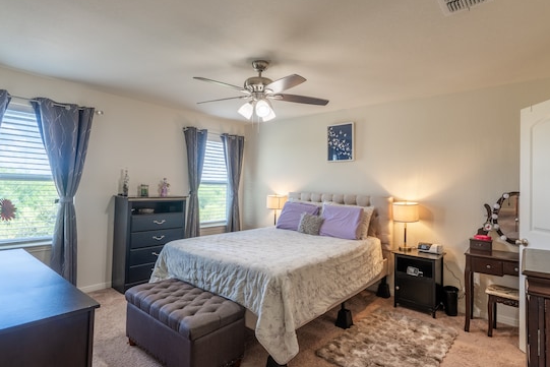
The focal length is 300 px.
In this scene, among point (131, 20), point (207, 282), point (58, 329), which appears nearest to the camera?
point (58, 329)

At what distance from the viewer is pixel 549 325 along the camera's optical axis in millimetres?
1016

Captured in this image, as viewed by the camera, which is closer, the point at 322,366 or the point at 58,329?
the point at 58,329

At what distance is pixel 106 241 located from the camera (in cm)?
402

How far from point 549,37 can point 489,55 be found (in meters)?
0.40

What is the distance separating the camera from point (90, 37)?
2438 millimetres

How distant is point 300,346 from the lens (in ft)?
8.75

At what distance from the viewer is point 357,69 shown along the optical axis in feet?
9.59

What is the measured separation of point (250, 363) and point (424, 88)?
3.35 m

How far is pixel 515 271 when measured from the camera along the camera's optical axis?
270 centimetres

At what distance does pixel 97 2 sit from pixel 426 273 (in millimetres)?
3881

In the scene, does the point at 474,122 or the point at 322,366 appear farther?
the point at 474,122

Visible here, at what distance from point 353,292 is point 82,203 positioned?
341 cm

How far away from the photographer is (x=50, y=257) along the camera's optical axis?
11.6 ft

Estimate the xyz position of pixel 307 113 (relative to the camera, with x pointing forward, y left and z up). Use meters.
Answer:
(4.81, -0.53, 1.14)

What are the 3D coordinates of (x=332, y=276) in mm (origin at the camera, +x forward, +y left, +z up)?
(2790, -547, -867)

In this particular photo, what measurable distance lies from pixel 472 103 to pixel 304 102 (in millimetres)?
2033

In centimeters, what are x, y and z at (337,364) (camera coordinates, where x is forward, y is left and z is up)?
(236, -49, -143)

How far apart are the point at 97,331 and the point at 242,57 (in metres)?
2.87

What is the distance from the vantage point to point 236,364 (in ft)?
7.66

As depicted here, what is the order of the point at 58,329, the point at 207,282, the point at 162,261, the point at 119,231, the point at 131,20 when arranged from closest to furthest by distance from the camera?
the point at 58,329 → the point at 131,20 → the point at 207,282 → the point at 162,261 → the point at 119,231

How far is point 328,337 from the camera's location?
280cm

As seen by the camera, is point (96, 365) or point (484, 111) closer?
point (96, 365)
